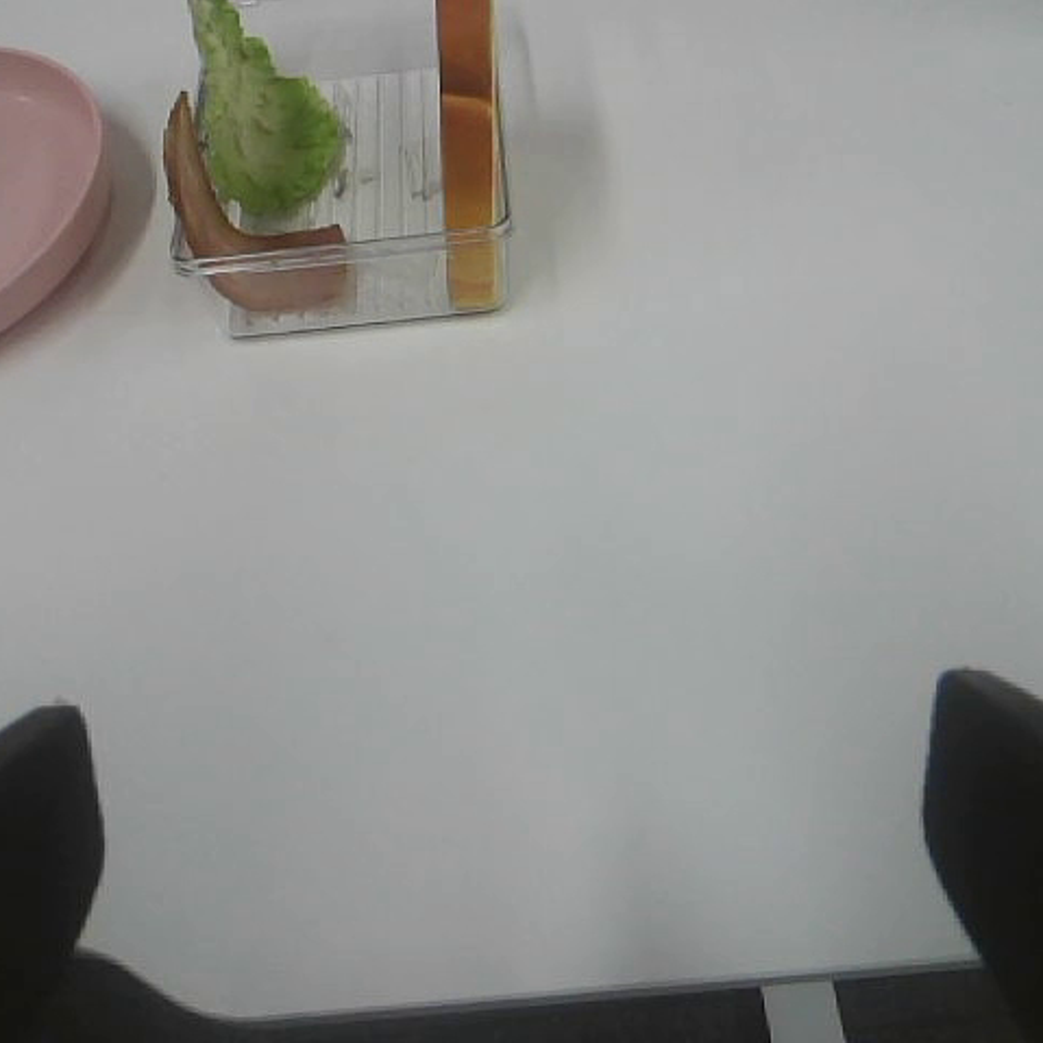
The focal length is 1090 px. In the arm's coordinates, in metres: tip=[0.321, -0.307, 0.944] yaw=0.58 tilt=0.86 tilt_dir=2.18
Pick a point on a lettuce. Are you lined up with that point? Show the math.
Lettuce: at (266, 129)
Spot straight below the gripper: (503, 950)
Gap right in the picture ≈ -0.102 m
Gap up in the picture ≈ 0.337 m
Picture right, in the arm's axes = (cos(yaw), sin(yaw)) = (cos(0.58), sin(0.58)) = (0.836, 0.548)
Picture up, in the arm's axes = (-sin(yaw), cos(yaw)) = (-0.548, 0.836)
Move = gap right × picture right + gap up × picture up = -0.102 × (0.836, 0.548) + 0.337 × (-0.548, 0.836) = (-0.270, 0.226) m
Goal = tip + move = (0.321, -0.307) + (-0.270, 0.226) = (0.051, -0.081) m
Distance to move = √((-0.270)² + 0.226²) = 0.352 m
Lined up (within 0.02 m)? 0.352 ≥ 0.02, so no
